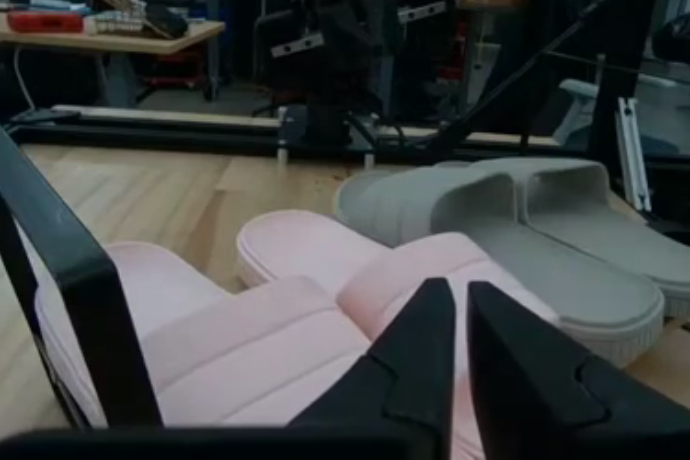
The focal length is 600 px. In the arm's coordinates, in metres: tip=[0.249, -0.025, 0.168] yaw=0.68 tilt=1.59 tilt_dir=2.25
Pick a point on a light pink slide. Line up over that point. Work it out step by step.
Light pink slide: pixel (247, 352)
Spot straight below the gripper: below the image
Offset right in the image ≈ -0.060 m
Offset up in the image ≈ 0.097 m
Image right, in the arm's axes = (cos(yaw), sin(yaw)) = (cos(0.68), sin(0.68)) = (0.778, 0.629)
Image up, in the arm's axes = (-sin(yaw), cos(yaw)) = (-0.629, 0.778)
Move = offset right × image right + offset up × image up = -0.060 × (0.778, 0.629) + 0.097 × (-0.629, 0.778) = (-0.108, 0.038) m
Target = tip + move = (0.249, -0.025) + (-0.108, 0.038) = (0.141, 0.013) m
Distance to move = √((-0.108)² + 0.038²) = 0.114 m
Lined up before the move (within 0.02 m)? 0.114 ≥ 0.02, so no
